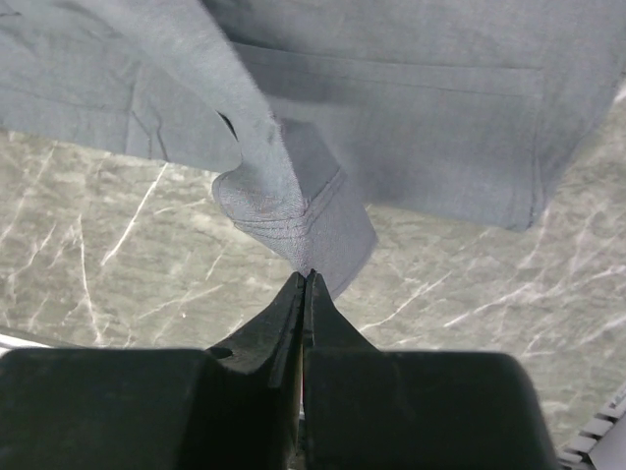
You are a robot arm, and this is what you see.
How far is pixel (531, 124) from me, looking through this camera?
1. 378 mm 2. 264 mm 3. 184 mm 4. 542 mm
2.
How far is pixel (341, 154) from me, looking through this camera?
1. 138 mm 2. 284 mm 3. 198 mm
2.
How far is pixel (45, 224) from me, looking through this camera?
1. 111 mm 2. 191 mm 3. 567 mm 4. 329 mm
4.
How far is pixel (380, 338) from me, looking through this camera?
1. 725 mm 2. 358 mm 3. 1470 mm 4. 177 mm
2.
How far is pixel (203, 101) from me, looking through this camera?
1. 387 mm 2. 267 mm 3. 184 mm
2.
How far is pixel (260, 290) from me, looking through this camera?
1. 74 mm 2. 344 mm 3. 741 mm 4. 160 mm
2.
